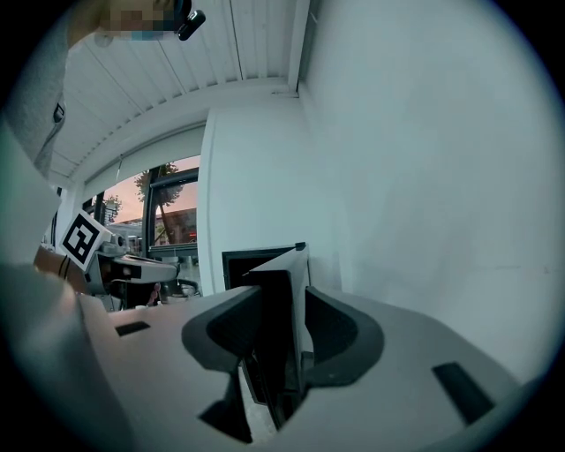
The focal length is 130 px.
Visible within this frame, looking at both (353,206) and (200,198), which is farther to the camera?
(200,198)

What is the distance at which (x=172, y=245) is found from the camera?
113.5 cm

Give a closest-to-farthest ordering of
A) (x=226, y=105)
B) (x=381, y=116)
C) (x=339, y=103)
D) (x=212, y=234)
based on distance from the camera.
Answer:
(x=381, y=116), (x=339, y=103), (x=212, y=234), (x=226, y=105)

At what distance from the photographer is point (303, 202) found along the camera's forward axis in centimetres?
98.0

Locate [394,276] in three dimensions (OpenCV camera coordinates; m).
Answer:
(0.461, 0.225, 0.435)

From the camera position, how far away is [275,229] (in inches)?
37.30

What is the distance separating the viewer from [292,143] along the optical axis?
105.7cm

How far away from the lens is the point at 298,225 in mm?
954

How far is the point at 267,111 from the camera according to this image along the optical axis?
1115 mm

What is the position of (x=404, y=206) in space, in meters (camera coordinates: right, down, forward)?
(0.440, -0.060, 0.380)

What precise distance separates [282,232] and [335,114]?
2.961 ft

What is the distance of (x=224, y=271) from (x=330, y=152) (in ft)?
3.308

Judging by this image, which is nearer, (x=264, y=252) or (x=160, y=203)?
(x=264, y=252)

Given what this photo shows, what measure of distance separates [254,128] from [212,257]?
1.180 meters

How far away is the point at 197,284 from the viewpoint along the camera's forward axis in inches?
45.94

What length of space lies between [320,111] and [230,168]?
88.6cm

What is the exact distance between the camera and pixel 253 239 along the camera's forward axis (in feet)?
3.061

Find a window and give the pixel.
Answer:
(169, 216)
